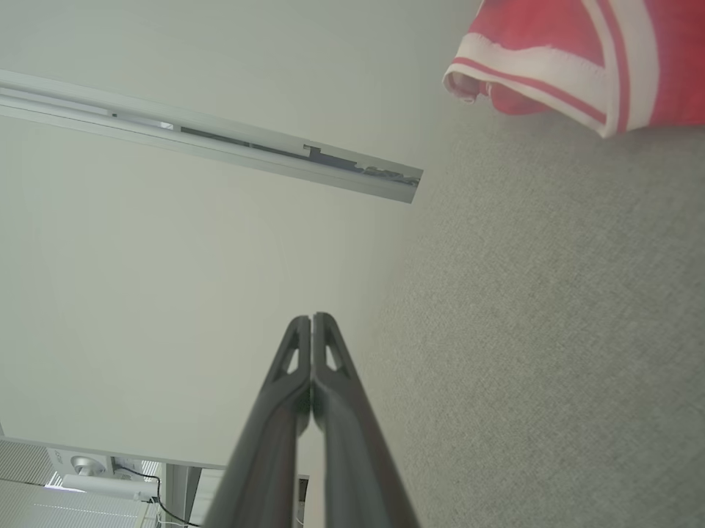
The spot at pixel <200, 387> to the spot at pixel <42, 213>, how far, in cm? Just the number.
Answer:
57.4
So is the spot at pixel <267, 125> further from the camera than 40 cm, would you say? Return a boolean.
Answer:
True
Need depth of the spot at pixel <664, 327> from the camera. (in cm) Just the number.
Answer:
15.7
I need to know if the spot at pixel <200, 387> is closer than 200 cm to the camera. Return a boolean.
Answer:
True
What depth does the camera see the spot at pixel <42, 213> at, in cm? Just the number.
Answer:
70.9
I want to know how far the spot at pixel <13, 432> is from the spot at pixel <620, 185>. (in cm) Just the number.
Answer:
152.0
